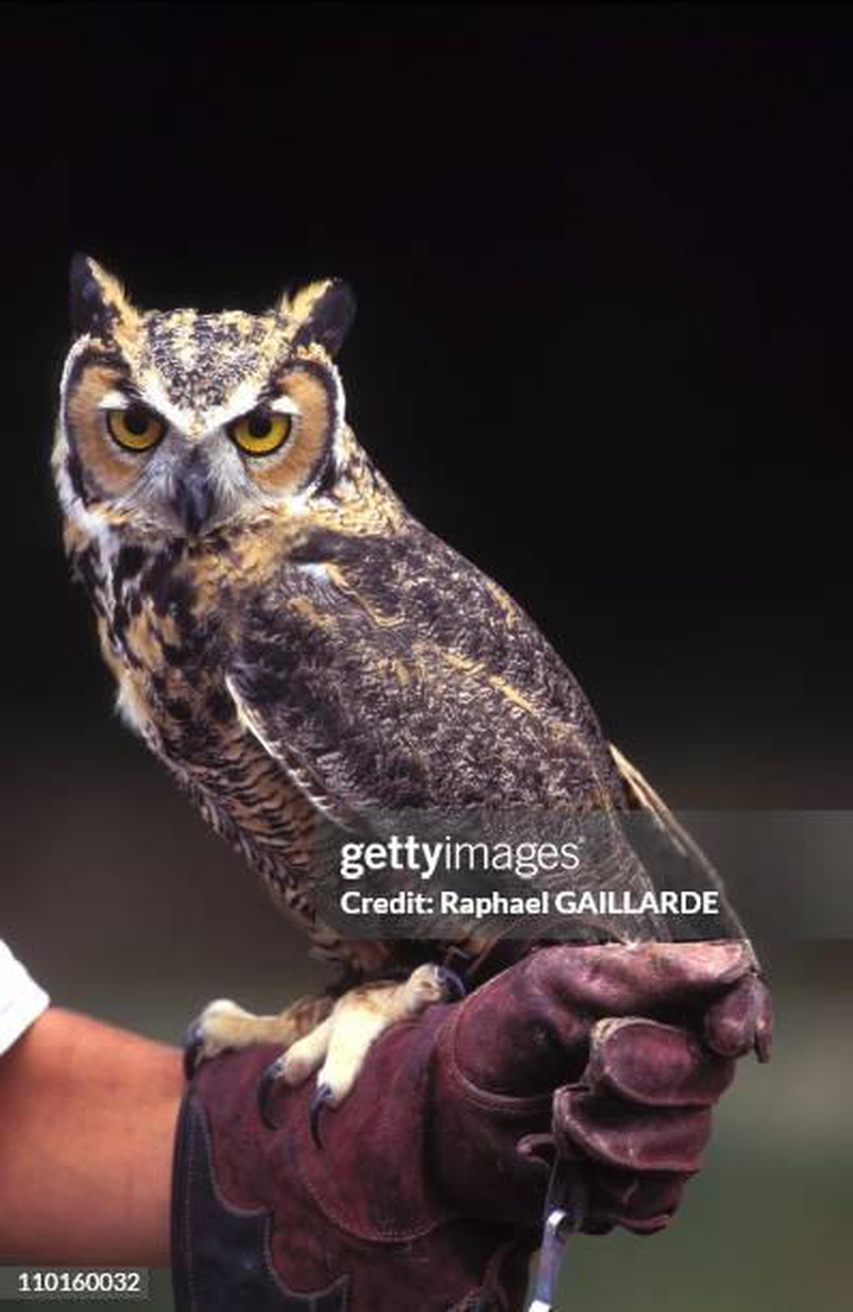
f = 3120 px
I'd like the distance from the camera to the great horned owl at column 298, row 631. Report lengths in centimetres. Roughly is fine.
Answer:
roughly 131 cm
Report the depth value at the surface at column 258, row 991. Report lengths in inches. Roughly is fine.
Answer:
roughly 67 in
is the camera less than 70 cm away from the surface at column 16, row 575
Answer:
no
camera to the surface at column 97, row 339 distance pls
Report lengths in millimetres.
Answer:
roughly 1293 mm
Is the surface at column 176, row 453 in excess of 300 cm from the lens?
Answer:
no
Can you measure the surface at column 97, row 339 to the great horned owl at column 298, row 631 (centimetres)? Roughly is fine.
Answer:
roughly 15 cm
